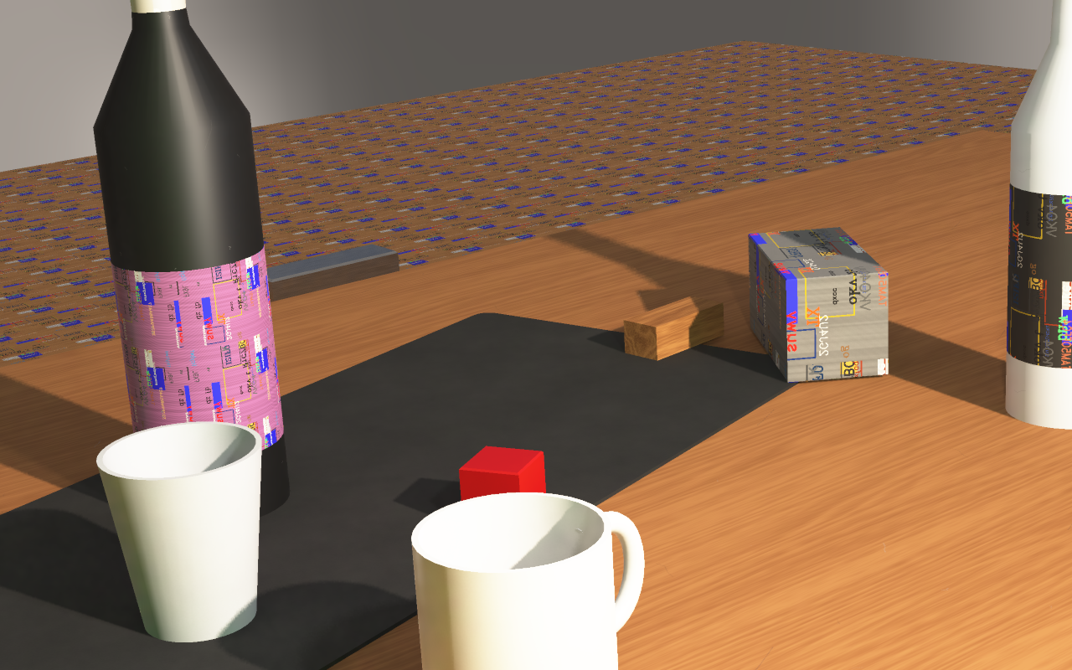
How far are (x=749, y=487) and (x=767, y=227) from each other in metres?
0.64

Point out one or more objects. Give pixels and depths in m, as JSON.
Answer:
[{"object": "box", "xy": [818, 304], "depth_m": 1.205}, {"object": "bottle", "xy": [188, 240], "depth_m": 0.984}]

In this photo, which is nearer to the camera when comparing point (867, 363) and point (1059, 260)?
point (1059, 260)

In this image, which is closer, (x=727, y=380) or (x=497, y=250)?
(x=727, y=380)

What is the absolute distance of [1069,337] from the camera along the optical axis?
43.07 inches

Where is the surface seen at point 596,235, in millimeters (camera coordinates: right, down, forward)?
(57, -93, 1665)

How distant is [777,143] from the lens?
5173 millimetres

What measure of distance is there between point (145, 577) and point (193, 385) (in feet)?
0.51

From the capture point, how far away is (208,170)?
978 millimetres

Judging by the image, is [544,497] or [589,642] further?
[544,497]

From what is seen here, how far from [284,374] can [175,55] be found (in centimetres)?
38.3

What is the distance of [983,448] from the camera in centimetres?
108.8

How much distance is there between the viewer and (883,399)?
1.19m

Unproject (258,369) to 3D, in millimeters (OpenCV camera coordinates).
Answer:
(-161, 20, 1026)

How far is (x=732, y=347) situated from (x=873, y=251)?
29.3 centimetres

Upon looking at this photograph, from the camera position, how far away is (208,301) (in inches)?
39.21

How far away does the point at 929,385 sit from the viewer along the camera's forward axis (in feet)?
3.95

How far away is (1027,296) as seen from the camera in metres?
1.10
